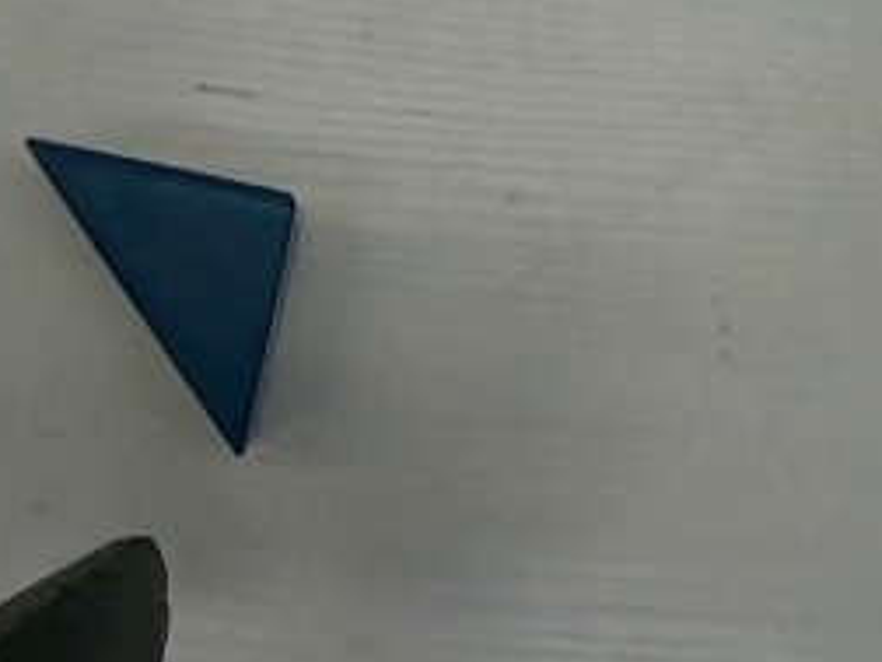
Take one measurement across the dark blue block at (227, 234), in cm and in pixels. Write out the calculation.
True span ≈ 2.7 cm
Opposite edges: (130, 300), (287, 195)
Span in the image = √((287 - 130)² + (300 - 195)²) = 189 px
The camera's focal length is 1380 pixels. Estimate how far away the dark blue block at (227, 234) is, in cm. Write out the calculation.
Depth = focal length × true span / span in the image = 1380 × 2.7 / 189 = 19.7 cm
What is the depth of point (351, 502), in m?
0.235
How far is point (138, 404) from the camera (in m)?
0.229
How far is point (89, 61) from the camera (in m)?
0.225
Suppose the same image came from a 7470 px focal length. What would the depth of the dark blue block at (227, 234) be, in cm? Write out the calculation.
Depth = focal length × true span / span in the image = 7470 × 2.7 / 189 = 106.7 cm
